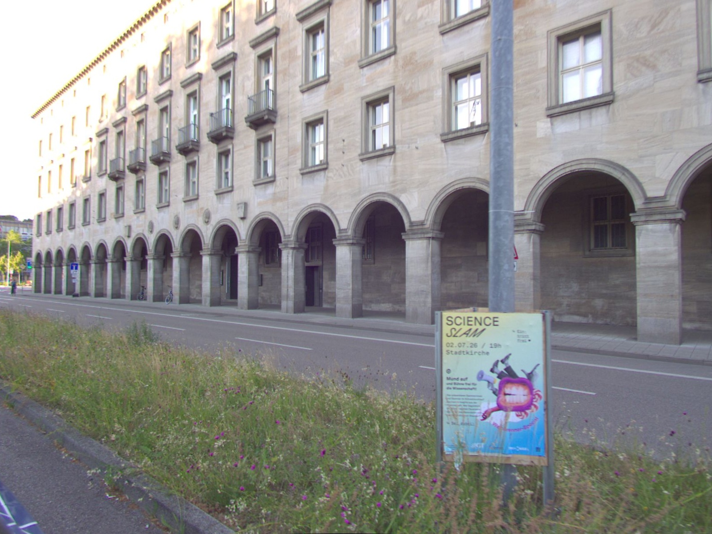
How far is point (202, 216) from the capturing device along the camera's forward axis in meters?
26.3

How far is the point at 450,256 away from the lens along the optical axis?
63.9 feet

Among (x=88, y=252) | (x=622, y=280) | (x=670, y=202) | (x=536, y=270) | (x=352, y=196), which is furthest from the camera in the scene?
(x=88, y=252)

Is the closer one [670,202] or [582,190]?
[670,202]

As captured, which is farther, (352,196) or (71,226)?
(71,226)

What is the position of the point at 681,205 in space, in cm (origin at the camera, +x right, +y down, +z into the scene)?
(837, -155, 1167)

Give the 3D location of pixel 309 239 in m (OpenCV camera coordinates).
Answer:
(-2.67, -1.52, 25.52)

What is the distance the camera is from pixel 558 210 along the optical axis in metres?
16.6

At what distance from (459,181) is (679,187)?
6.18 meters

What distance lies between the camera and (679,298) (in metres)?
11.4

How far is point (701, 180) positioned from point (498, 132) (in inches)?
585

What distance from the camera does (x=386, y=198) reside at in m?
17.4

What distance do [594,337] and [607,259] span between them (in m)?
4.03

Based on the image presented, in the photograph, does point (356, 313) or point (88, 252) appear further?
point (88, 252)

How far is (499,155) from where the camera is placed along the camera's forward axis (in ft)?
9.48

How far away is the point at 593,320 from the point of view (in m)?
15.8

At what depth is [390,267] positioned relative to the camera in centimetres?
2145

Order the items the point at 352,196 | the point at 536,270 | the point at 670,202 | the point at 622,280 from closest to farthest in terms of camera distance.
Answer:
the point at 670,202
the point at 536,270
the point at 622,280
the point at 352,196

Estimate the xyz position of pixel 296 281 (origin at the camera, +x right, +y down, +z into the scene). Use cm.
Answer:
(-283, 66, 2099)

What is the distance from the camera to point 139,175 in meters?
32.1

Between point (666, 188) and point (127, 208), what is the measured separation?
33450mm

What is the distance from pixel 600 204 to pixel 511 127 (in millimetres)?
15121

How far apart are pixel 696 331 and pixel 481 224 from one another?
7.87 m
